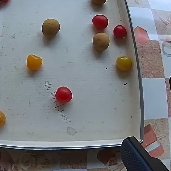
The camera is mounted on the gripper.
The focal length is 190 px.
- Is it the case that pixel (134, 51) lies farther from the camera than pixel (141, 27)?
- No
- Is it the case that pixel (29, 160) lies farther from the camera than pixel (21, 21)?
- No
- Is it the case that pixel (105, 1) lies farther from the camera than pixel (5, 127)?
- Yes
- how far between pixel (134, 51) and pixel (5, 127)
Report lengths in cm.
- 21 centimetres
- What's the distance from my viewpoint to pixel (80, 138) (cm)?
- 25 centimetres
